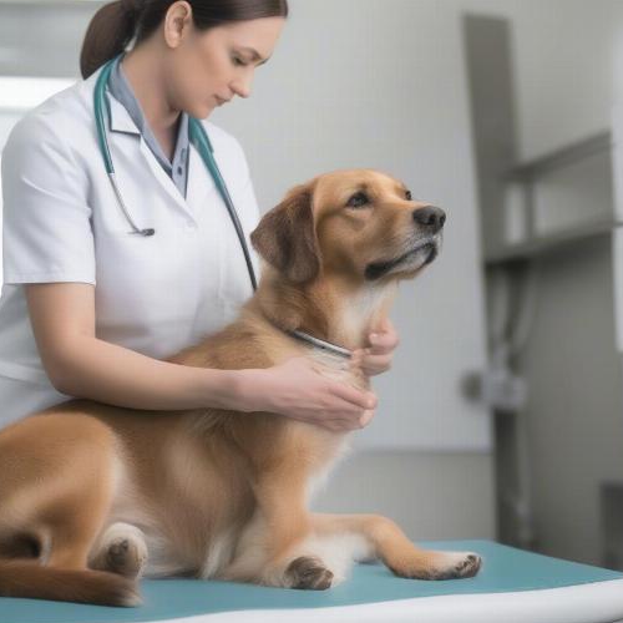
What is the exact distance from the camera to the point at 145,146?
1.26 m

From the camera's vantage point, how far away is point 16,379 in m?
1.21

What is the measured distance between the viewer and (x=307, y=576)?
1.00m

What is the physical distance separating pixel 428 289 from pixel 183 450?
1.38 m

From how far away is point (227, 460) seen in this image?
1.10m

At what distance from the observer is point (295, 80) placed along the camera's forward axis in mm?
2236

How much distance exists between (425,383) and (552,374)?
42cm

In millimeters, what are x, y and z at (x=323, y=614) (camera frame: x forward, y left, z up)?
(891, -11, -282)

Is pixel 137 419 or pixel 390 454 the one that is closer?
pixel 137 419

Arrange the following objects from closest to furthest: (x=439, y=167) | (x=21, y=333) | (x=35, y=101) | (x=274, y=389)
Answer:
(x=274, y=389), (x=21, y=333), (x=35, y=101), (x=439, y=167)

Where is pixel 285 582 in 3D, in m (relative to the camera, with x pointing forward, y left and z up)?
(1.01, 0.03, -0.29)

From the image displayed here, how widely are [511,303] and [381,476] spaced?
625mm

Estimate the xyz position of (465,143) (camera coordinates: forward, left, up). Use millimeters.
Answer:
(2427, -393, 428)

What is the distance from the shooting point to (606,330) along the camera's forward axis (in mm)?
2460

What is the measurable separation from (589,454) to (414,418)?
1.69 ft

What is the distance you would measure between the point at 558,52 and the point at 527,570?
1842 mm

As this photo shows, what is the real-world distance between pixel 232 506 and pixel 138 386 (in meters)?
0.17

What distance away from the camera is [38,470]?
40.1 inches

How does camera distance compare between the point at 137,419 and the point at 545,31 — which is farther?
the point at 545,31

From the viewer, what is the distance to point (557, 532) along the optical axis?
2.54 metres

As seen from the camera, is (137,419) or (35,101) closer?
(137,419)

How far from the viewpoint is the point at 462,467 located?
238 centimetres

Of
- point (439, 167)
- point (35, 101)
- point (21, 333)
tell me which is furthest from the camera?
point (439, 167)
